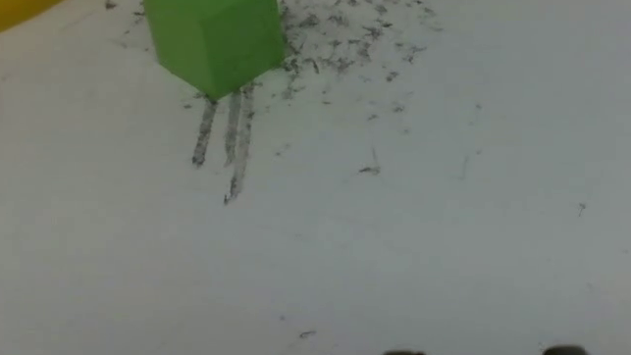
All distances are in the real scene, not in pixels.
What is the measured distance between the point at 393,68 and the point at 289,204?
0.266 feet

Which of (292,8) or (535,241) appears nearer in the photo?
(535,241)

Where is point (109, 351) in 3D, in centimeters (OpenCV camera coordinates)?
(-5.7, 4.9, 26.1)

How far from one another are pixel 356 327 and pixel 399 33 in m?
0.15

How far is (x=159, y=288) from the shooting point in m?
0.28

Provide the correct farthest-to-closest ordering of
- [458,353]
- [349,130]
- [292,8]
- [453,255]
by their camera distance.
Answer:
[292,8], [349,130], [453,255], [458,353]

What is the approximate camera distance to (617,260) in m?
0.27

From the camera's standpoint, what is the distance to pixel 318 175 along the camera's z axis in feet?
1.00

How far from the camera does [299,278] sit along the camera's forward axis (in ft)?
0.90

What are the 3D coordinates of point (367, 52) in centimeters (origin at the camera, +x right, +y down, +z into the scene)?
(2.1, -5.0, 35.4)

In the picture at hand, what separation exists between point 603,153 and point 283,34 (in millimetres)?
139

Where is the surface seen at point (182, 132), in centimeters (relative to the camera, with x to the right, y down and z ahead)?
(-4.7, -1.6, 32.7)

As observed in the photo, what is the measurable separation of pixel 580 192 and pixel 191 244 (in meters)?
0.13

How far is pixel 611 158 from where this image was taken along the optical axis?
0.30 meters

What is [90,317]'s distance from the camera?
27.1 cm

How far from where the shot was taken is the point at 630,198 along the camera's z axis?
0.935ft

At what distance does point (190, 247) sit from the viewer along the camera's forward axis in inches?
11.29

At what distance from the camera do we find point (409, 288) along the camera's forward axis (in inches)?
10.50

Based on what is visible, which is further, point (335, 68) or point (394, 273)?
point (335, 68)

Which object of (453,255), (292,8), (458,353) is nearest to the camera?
(458,353)

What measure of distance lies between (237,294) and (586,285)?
10.5 centimetres

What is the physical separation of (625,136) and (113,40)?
0.20 metres

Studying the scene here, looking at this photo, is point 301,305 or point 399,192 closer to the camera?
point 301,305
